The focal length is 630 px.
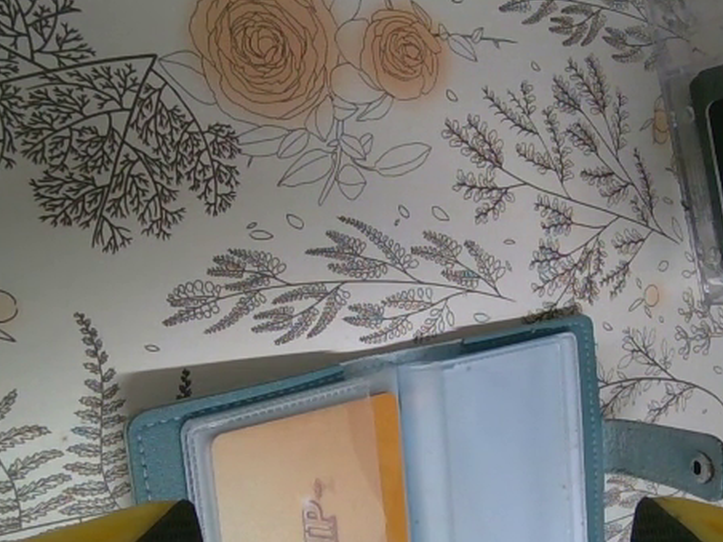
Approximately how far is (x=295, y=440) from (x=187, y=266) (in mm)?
51

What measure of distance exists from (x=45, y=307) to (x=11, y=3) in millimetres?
66

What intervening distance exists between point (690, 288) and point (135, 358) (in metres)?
0.22

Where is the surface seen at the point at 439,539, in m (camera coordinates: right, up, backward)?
(0.023, -0.080, -0.180)

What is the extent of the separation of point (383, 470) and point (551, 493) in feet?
0.23

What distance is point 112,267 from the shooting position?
151mm

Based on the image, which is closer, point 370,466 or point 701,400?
point 370,466

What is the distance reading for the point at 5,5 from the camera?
14.1cm

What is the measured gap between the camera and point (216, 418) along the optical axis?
150mm

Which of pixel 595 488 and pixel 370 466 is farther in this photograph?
pixel 595 488

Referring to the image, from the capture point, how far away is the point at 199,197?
16.0 centimetres

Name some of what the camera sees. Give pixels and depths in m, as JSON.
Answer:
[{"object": "holder", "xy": [511, 491], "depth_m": 0.194}]

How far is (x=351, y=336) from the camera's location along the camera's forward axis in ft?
0.59

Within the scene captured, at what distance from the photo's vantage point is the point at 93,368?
0.488 ft

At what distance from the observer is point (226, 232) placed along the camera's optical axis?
0.534 feet

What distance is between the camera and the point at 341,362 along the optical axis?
0.585ft

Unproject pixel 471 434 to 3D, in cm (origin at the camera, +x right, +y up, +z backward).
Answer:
(3.3, -5.0, -18.6)

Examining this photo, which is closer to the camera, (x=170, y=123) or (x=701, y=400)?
(x=170, y=123)
